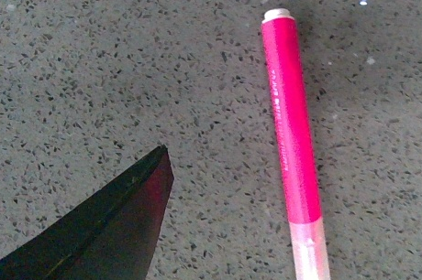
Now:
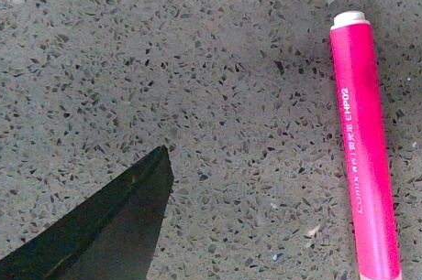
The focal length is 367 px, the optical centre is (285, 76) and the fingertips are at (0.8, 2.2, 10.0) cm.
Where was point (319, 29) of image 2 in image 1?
[255, 24]
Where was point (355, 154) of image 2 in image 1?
[282, 127]
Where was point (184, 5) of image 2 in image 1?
[146, 8]
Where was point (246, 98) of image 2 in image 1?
[196, 81]
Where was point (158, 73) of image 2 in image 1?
[125, 63]
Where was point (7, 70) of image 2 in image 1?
[2, 63]
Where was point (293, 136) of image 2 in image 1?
[234, 112]
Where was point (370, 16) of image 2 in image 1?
[296, 12]
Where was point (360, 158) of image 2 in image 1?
[285, 130]
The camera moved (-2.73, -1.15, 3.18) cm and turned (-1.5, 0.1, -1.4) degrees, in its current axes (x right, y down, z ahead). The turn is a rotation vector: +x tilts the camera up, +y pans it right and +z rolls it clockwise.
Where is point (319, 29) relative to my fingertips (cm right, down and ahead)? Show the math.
In image 1: (255, 24)
Lens distortion: small
Without the rotation = (255, 24) rotated by (1.5, -0.1, 1.4) degrees = (256, 13)
Shift in x = 256 - 319 = -63 px
Pixels from centre = 256 - 285 = -29 px
Depth = (focal length * move right - pixels from centre * move ahead) / shift = (367 * (-2.73) - (-29) * 3.18) / (-63) = (-1001.91 - (-92.22)) / (-63) = -909.69 / (-63) = 14.4 cm
Right of the camera = (x - centre x) * depth / focal length = (319 - 285) * 14.4 / 367 = 1.3 cm
Down from the camera = (y - centre y) * depth / focal length = (29 - 76) * 14.4 / 367 = -1.8 cm
From the fingertips = (right, down, depth) - fingertips = (1.3, -1.8, 14.4) - (0.8, 2.2, 10.0) = (0.5, -4.0, 4.4) cm
Between the fingers? no
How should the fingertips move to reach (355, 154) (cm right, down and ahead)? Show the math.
In image 1: (282, 127)
Lens distortion: small
Without the rotation = (282, 127) rotated by (1.5, -0.1, 1.4) degrees = (280, 117)
Shift in x = 280 - 355 = -75 px
Pixels from centre = 280 - 285 = -5 px
Depth = (focal length * move right - pixels from centre * move ahead) / shift = (367 * (-2.73) - (-5) * 3.18) / (-75) = (-1001.91 - (-15.9)) / (-75) = -986.01 / (-75) = 13.1 cm
Right of the camera = (x - centre x) * depth / focal length = (355 - 285) * 13.1 / 367 = 2.5 cm
Down from the camera = (y - centre y) * depth / focal length = (154 - 76) * 13.1 / 367 = 2.8 cm
From the fingertips = (right, down, depth) - fingertips = (2.5, 2.8, 13.1) - (0.8, 2.2, 10.0) = (1.7, 0.6, 3.1) cm
Between the fingers? no
